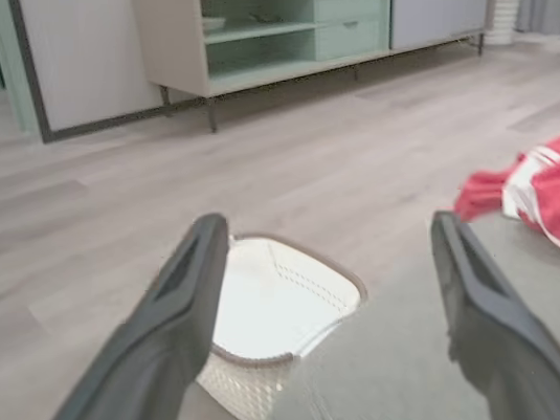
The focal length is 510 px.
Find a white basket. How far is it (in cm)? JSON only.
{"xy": [287, 293], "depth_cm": 79.3}
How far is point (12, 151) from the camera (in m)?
1.764
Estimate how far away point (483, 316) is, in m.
0.079
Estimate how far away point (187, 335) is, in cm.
7.9
